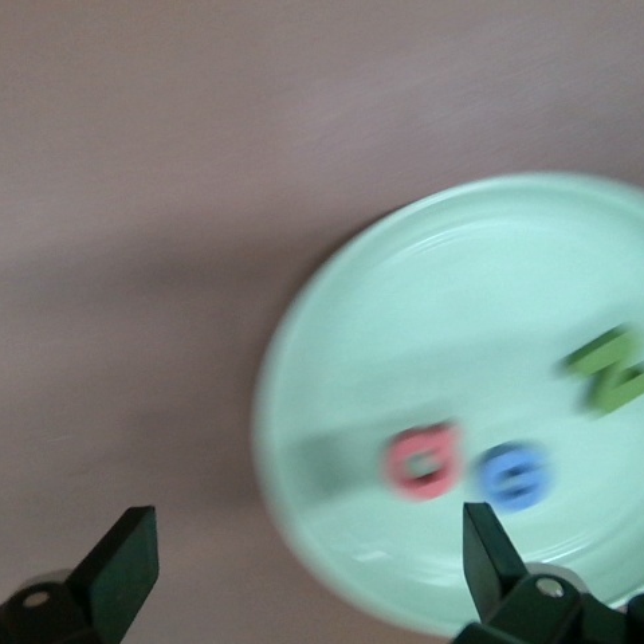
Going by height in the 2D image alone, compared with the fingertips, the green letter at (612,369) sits higher.
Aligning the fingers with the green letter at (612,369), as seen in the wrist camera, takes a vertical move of 35 mm up.
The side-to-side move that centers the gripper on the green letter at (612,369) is 123 mm to the right.
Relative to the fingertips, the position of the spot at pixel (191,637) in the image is lower.
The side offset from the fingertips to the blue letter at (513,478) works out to 86 mm to the right.
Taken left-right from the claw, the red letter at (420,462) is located 45 mm to the right.
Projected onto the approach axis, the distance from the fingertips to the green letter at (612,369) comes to 54 mm.
